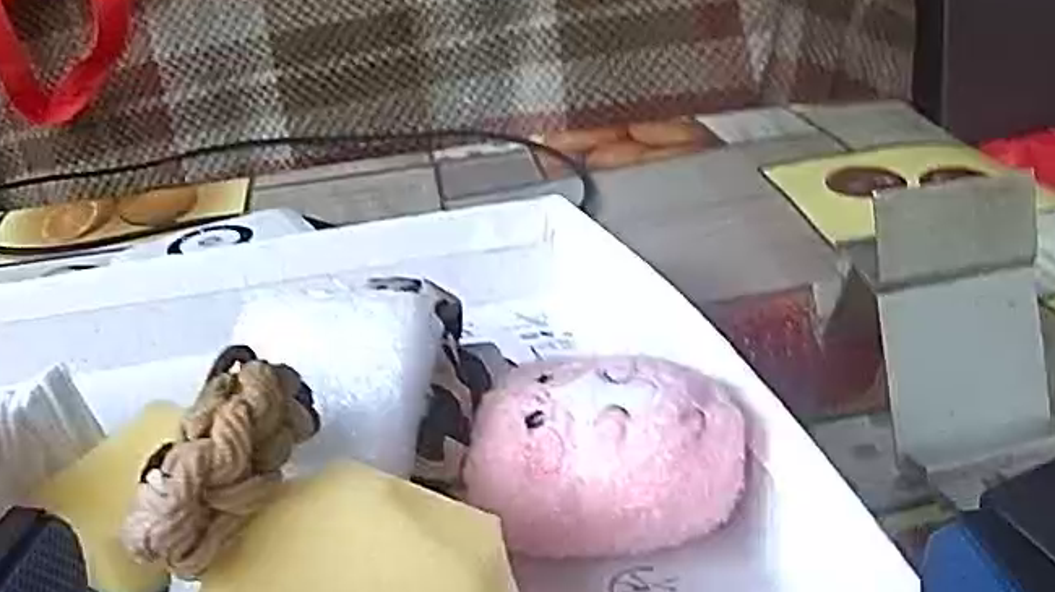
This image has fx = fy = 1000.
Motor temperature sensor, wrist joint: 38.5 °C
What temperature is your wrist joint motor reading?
38.5 °C
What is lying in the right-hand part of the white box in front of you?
It is a round, fuzzy pink plush toy.
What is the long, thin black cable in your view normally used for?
Carrying power or data
Looking at the picture, what's the actual width of the pink plush at x=611, y=450? Tell me briefly.
About 71 mm, judging by the image.
I need to know which is nearer the camera, the grey stand at x=963, y=344 or the pink plush at x=611, y=450. Tell me briefly.
The pink plush.
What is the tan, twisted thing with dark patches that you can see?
A bundle of rope or yarn
